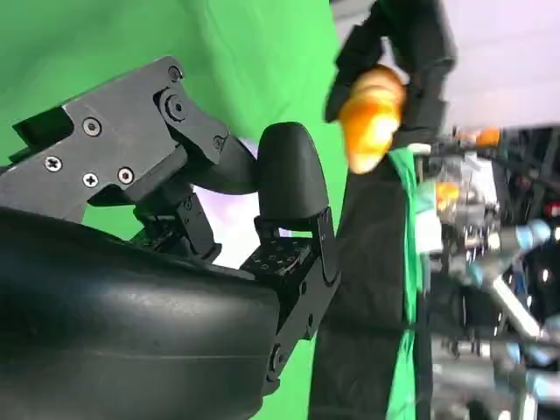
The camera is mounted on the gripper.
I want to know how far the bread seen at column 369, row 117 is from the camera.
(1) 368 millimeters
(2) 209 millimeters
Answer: 2
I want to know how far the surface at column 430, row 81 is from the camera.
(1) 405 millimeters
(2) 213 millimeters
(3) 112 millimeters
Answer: 2
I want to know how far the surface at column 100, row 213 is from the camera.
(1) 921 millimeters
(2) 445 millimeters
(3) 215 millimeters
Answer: 3
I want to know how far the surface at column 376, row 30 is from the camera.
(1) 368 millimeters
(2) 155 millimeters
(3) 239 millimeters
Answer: 3
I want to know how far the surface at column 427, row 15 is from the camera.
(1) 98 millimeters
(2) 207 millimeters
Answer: 2
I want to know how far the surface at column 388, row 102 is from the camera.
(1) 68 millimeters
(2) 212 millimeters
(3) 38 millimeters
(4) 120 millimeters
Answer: 2
